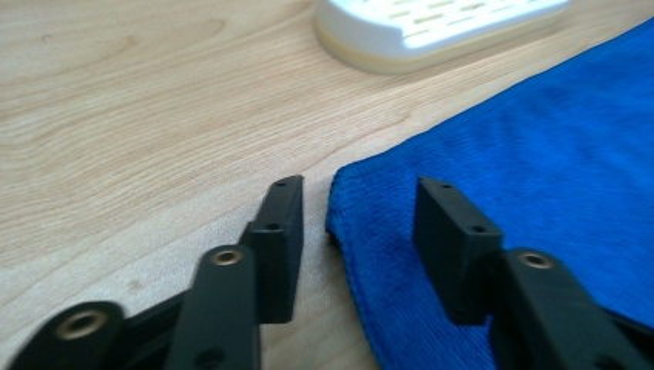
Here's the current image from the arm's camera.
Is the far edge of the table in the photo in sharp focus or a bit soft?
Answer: A bit soft
What's the distance from my viewpoint to the towel at (542, 154)? (Unit: inches)
Answer: 5.6 inches
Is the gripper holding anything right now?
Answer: No, its jaws are open on either side of the corner of the fabric, and nothing is clamped between them.
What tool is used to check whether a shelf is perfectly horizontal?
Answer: A spirit level
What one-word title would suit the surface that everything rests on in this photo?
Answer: Wood
Would you say point (59, 50) or point (568, 232) is farther from the camera?
Answer: Point (59, 50)
how far is it the towel at (542, 154) to point (497, 90)
(Unit: inches)
Answer: 1.7 inches
